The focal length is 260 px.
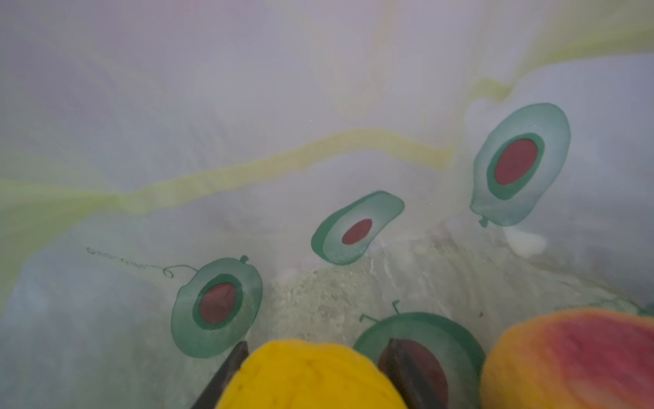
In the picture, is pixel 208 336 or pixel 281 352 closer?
pixel 281 352

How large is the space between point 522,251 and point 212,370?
0.16 m

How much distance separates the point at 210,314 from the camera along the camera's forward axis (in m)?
0.12

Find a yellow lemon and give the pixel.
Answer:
[311,394]

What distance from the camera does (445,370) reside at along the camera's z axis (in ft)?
0.35

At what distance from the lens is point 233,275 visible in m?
0.14

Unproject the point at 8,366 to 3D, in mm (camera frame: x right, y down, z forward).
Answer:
(-153, 73, 115)

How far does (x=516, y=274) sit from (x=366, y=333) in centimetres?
7.8

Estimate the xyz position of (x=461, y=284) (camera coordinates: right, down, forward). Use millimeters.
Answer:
(64, 36, 127)

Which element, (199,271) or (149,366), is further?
(199,271)

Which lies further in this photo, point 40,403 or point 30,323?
point 30,323

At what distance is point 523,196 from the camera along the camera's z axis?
155 mm

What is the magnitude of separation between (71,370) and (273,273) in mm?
100

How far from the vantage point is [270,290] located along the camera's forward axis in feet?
0.43

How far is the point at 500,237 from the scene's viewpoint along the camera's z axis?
0.462 feet

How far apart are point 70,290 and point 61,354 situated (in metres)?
0.03

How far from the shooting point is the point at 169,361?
11.3 cm

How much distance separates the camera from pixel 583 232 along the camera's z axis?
0.459 feet

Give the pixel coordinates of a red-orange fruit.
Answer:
(588,373)
